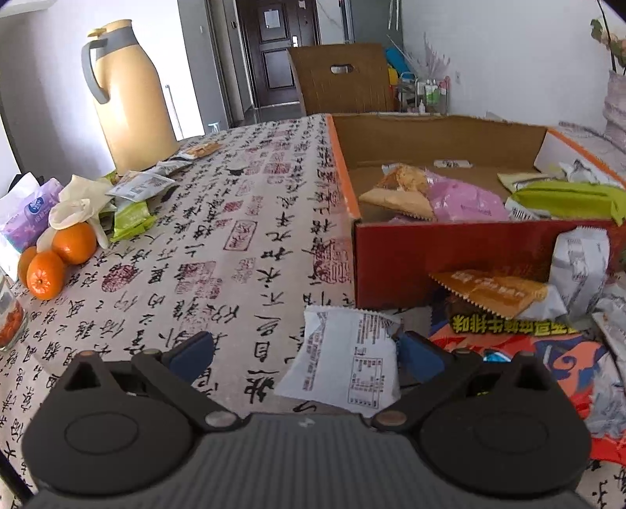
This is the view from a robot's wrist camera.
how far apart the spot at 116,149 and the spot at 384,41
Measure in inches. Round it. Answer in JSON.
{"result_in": 112}
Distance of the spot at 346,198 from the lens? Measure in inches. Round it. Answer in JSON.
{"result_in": 6}
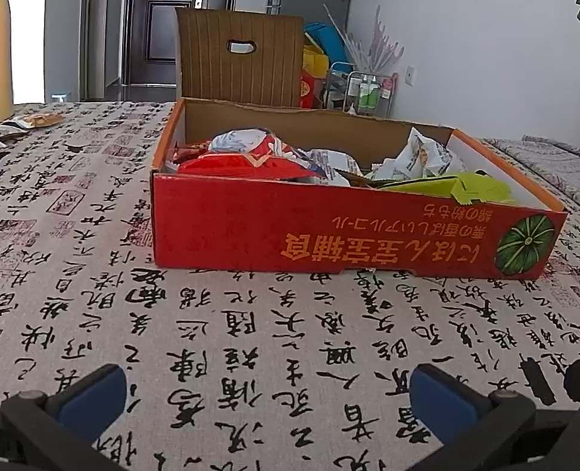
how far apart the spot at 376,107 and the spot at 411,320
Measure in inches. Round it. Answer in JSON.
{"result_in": 81}
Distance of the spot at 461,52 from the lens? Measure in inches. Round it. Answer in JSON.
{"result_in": 60}
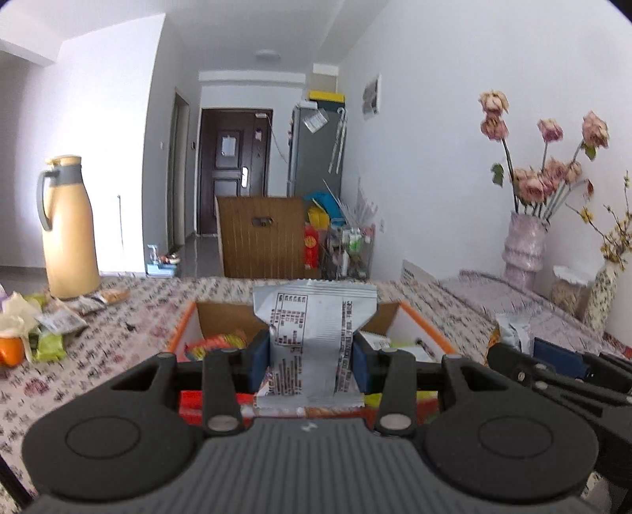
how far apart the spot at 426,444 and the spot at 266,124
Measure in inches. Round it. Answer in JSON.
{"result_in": 195}
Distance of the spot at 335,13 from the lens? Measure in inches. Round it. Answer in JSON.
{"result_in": 78}
